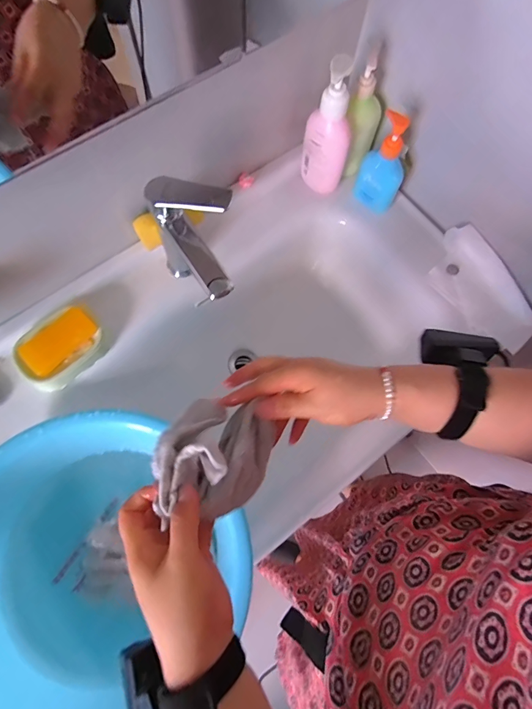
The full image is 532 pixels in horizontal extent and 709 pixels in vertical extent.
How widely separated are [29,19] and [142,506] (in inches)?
23.03

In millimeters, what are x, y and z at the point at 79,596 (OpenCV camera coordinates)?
(-246, 320, 510)

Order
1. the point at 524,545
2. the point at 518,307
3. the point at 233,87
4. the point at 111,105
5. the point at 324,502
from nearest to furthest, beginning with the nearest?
the point at 524,545, the point at 233,87, the point at 518,307, the point at 111,105, the point at 324,502

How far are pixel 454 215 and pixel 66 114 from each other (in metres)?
0.62

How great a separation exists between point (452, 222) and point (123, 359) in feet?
2.07

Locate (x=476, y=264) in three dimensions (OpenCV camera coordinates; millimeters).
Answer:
(366, -156, 672)

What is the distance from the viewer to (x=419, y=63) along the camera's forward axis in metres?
0.55

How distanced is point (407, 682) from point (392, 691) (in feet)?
0.05

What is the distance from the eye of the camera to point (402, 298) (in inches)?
28.15

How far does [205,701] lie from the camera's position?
10.04 inches

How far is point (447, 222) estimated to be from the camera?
700 mm

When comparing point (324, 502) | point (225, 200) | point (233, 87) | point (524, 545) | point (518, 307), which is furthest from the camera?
point (324, 502)

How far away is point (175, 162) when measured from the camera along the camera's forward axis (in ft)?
2.19

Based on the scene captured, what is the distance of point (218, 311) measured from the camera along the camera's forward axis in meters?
0.74

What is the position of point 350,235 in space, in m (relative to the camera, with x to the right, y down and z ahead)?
(0.155, -0.218, 0.706)

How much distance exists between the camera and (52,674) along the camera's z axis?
465 millimetres

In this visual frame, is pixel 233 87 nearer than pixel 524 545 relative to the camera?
No

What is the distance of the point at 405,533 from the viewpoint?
1.299 feet

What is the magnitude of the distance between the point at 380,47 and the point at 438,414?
0.57 metres

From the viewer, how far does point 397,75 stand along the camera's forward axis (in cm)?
59.7

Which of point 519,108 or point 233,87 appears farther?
point 233,87

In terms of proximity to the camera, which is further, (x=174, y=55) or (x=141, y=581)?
(x=174, y=55)

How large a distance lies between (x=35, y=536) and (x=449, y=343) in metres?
0.57
